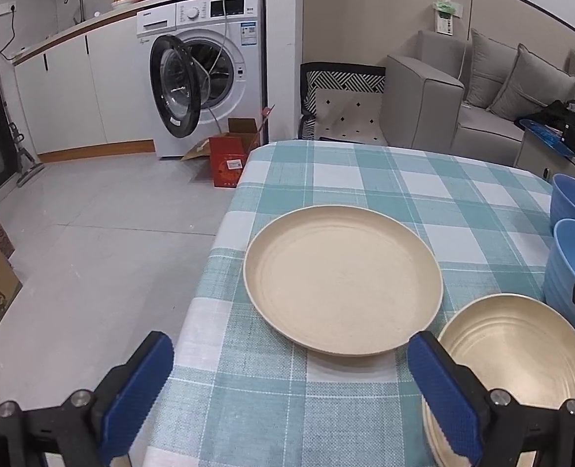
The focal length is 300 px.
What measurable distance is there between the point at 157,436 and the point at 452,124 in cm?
131.8

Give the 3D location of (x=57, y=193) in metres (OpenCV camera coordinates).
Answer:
(-1.305, -0.248, 1.350)

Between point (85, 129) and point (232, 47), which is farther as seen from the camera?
point (85, 129)

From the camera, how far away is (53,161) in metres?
1.698

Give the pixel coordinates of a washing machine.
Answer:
[204,83]

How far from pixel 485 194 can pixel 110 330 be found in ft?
3.221

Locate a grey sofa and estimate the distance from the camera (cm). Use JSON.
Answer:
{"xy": [490, 103], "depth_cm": 129.5}

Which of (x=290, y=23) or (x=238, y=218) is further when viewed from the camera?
(x=290, y=23)

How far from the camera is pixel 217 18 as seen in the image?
1.042 metres

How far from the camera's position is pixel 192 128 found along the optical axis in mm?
1131

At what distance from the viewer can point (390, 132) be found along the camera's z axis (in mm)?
1512

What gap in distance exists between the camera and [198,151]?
124.5cm

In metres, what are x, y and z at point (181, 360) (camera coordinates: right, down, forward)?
(-0.090, 0.106, 0.229)

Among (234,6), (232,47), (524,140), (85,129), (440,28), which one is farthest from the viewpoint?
(85,129)

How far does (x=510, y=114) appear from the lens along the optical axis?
1193 mm

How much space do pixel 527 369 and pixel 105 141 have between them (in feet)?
6.822

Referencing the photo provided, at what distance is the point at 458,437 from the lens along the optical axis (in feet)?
0.204

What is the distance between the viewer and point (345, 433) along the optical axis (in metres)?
0.184

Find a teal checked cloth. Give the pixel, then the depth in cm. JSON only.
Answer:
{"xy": [342, 177], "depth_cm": 46.5}

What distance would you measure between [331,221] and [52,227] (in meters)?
1.390
